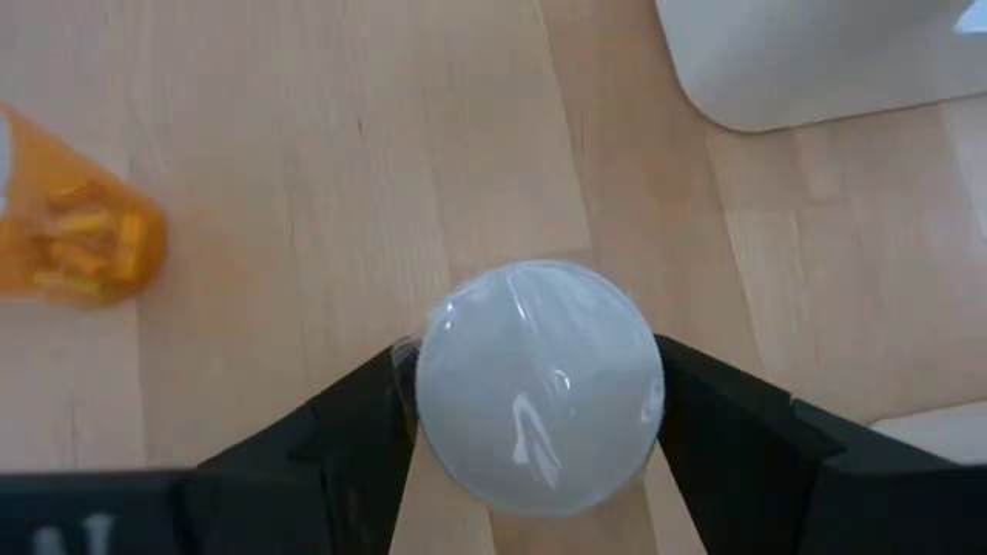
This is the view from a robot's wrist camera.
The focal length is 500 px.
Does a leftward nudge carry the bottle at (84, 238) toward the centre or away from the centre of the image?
away from the centre
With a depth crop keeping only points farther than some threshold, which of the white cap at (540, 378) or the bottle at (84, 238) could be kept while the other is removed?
the bottle
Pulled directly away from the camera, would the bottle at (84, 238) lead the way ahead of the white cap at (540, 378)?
yes
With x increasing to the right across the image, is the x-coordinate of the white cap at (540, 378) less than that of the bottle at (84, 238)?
no
